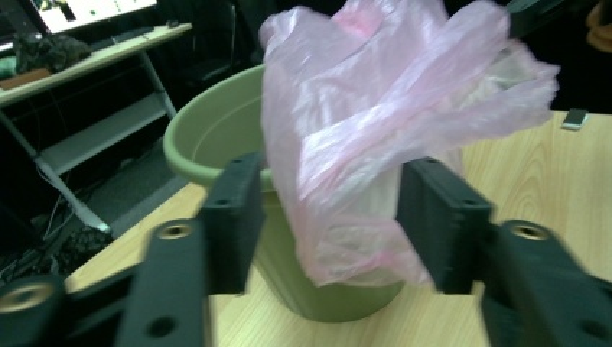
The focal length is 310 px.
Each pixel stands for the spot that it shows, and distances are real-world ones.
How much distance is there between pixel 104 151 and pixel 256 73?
206.6 centimetres

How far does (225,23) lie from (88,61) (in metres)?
0.905

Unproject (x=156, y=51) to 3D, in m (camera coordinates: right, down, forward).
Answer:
(-0.966, -0.792, 2.015)

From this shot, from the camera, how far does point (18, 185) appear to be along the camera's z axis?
1593mm

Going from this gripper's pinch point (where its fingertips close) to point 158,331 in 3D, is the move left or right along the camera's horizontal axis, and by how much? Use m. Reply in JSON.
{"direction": "left", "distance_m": 0.033}

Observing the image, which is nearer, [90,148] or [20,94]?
[20,94]

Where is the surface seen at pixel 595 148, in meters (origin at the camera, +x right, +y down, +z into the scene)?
(0.380, -0.034, 0.408)

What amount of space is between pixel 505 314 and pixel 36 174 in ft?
6.961

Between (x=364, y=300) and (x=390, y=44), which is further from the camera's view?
(x=364, y=300)

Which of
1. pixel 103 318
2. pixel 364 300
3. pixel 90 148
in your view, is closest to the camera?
pixel 103 318

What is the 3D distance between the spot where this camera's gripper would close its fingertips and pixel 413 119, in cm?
3.3

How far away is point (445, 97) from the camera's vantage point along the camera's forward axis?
0.354 feet

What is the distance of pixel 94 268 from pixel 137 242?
0.062 metres

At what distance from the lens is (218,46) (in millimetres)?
2173

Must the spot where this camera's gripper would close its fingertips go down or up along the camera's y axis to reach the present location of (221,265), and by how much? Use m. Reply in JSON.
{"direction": "down", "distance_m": 0.021}

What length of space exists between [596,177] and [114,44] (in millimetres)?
1853

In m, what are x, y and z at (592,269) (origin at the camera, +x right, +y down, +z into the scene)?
(0.265, 0.089, 0.288)

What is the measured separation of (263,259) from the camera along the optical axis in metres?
0.251

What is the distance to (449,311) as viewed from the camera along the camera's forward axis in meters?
0.286

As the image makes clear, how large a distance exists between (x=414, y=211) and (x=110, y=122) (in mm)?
2118

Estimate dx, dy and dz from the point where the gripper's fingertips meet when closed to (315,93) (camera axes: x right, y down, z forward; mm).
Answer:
(-6, -34, 14)

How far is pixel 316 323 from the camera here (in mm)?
302

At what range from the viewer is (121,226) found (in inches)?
62.39

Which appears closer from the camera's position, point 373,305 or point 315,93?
point 315,93

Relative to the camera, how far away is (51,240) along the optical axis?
1576 mm

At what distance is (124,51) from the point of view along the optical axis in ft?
4.593

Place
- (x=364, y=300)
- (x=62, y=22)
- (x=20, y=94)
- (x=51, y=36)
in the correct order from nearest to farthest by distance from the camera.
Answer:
(x=364, y=300)
(x=20, y=94)
(x=51, y=36)
(x=62, y=22)
